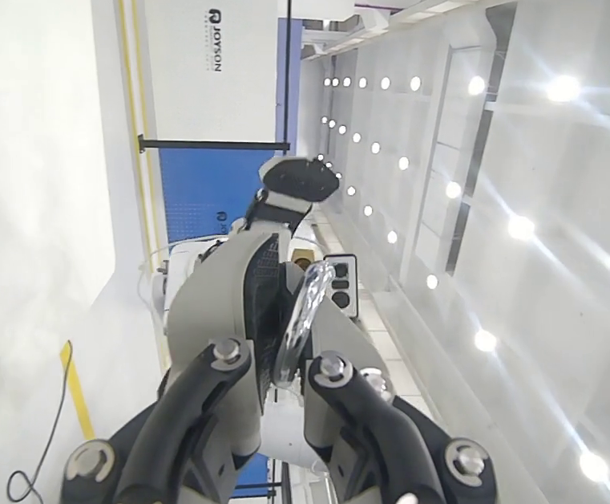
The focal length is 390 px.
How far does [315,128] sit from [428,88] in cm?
355.2

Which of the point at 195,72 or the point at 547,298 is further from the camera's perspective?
the point at 547,298

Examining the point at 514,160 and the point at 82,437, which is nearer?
the point at 82,437

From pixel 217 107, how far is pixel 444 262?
6719mm

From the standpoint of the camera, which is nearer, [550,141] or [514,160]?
[550,141]

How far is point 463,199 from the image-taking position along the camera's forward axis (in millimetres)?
8076

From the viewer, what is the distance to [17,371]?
0.373 m

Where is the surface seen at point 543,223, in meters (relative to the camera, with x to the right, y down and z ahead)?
(4.041, -0.482, 6.562)

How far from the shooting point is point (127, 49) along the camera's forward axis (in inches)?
115.47

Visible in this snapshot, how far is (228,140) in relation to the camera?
3433 mm

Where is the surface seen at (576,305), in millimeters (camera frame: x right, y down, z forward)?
(4341, 847, 6092)

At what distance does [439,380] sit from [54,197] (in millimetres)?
9119

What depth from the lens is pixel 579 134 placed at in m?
5.909

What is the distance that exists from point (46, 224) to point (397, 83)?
10320 millimetres

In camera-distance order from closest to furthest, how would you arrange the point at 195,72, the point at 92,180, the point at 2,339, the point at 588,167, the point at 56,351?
the point at 2,339 → the point at 56,351 → the point at 92,180 → the point at 195,72 → the point at 588,167

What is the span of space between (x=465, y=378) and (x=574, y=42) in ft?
20.681

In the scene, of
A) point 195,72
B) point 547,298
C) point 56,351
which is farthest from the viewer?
point 547,298

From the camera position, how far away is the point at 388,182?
10356 millimetres

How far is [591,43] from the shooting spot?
557.0 centimetres

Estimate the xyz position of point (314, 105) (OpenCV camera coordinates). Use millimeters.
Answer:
(268, -4137, 11074)

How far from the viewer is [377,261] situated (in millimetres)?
11042

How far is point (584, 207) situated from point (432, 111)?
370.1cm

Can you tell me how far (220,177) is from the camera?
3.605 metres
